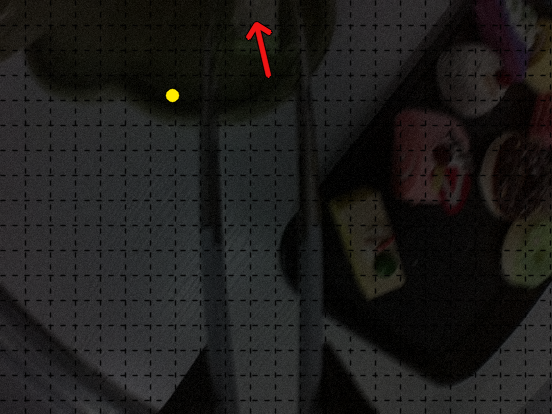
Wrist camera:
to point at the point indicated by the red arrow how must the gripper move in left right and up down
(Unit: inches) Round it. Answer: Shift it 0 inches left and 5 inches up.
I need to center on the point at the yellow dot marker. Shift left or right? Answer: Pretty sure it's left.
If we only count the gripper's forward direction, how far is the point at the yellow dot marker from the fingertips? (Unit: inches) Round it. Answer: 5 inches along the approach axis.
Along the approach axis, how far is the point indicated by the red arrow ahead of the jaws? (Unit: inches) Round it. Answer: Looks like 4 inches.
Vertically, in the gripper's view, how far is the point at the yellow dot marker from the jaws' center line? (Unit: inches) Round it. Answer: You need 3 inches up.
